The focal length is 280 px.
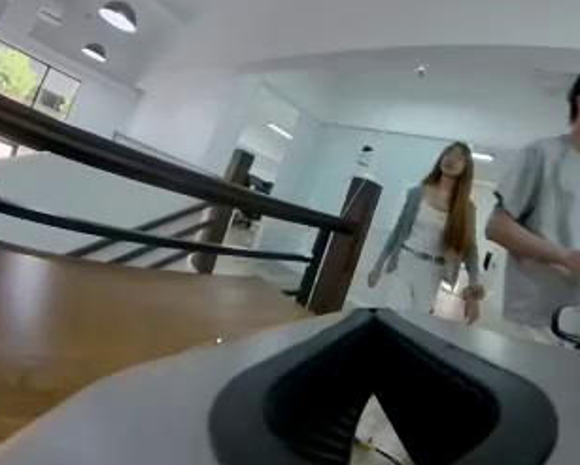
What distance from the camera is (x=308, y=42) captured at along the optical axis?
6.726 feet

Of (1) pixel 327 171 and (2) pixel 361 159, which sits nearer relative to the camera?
(2) pixel 361 159

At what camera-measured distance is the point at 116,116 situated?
19.847ft

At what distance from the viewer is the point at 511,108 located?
7.902 ft

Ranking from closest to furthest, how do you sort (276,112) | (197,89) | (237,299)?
(237,299) → (197,89) → (276,112)

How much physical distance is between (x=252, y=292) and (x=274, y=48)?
92.76 inches

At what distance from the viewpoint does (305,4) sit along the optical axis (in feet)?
7.20

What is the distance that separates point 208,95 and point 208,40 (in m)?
0.83

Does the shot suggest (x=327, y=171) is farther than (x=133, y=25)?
Yes

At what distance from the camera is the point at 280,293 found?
101.0 cm

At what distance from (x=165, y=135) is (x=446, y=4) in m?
4.42

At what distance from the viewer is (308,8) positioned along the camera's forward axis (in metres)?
2.14

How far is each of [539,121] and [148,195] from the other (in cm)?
399.9

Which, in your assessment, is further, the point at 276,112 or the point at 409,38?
the point at 276,112

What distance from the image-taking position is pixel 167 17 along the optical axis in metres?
4.44

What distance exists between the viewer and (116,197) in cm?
216.9

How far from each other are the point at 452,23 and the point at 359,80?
9.544ft

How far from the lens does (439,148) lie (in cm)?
308.6

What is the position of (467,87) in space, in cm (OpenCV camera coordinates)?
(216.3, -176.6, 275.4)

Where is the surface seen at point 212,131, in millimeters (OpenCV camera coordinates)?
(-994, -1201, 3437)

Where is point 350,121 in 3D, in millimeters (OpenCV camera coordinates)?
(858, -1640, 3961)

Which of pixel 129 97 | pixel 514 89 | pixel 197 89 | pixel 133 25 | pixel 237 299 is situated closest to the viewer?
pixel 237 299

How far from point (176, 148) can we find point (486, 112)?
423.7cm
